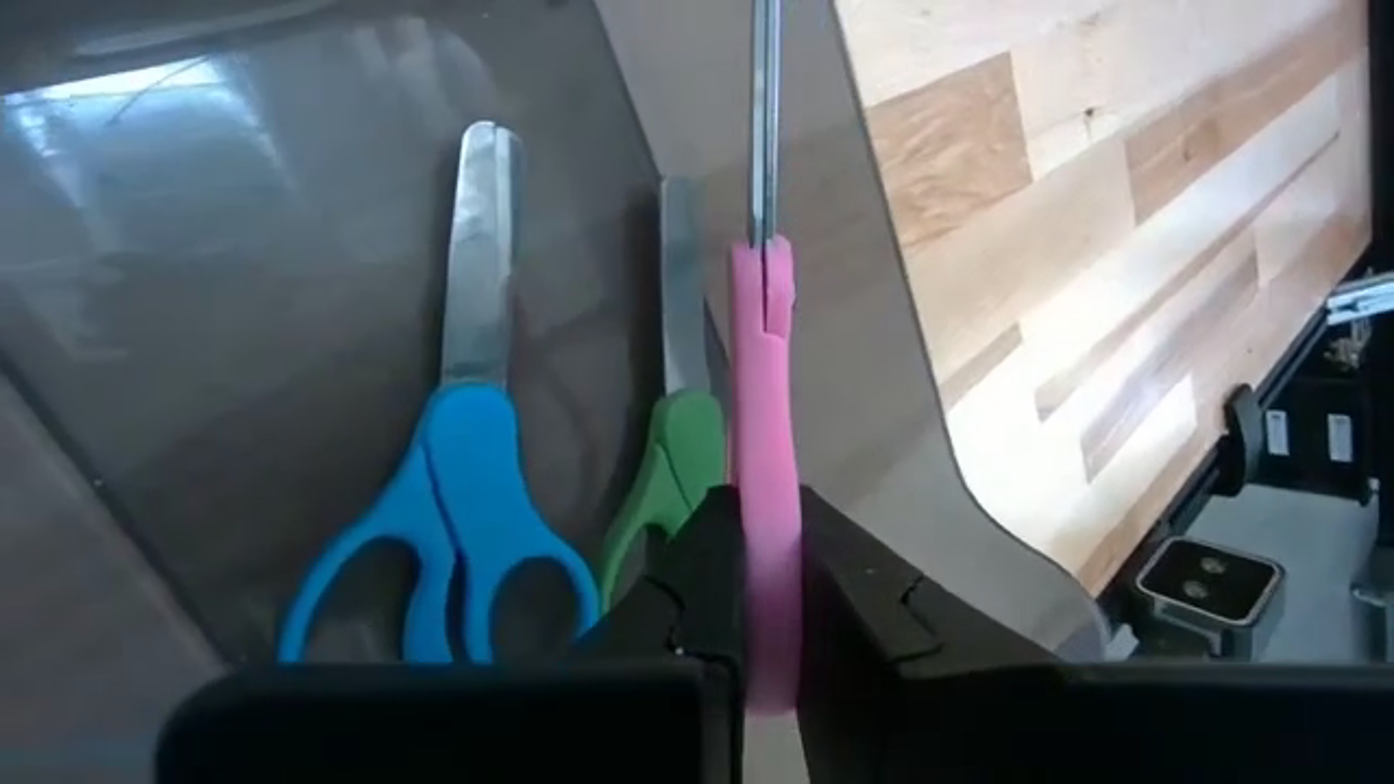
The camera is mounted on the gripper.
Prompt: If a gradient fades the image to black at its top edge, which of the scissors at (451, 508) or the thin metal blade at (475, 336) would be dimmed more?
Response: The thin metal blade

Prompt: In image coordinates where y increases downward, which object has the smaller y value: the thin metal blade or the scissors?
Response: The thin metal blade

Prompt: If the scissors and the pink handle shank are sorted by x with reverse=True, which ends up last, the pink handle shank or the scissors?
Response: The scissors

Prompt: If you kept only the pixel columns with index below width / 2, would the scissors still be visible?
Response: Yes

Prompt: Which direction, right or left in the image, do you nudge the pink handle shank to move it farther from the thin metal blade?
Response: Right

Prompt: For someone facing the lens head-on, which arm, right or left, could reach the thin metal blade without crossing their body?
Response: Right

